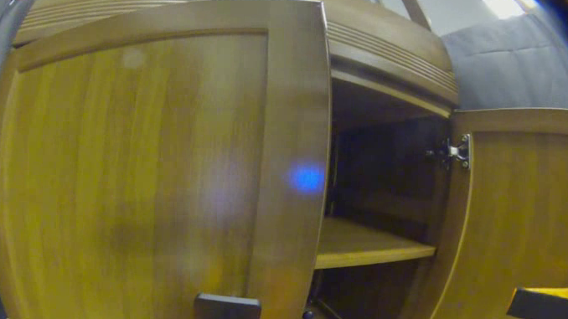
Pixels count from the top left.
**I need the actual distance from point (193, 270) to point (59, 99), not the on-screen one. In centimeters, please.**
Around 16.5 centimeters

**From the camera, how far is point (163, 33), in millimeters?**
Around 141 millimeters

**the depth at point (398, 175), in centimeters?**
Around 47.8 centimeters

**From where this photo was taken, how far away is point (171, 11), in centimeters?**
Around 14.0 centimeters

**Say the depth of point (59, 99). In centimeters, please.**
Around 13.7 centimeters

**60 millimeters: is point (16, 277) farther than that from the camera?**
Yes

